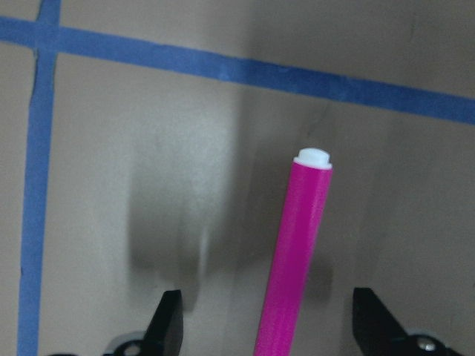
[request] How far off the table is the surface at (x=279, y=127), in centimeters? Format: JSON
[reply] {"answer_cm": 0.0}
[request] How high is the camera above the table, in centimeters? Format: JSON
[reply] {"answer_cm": 14.6}
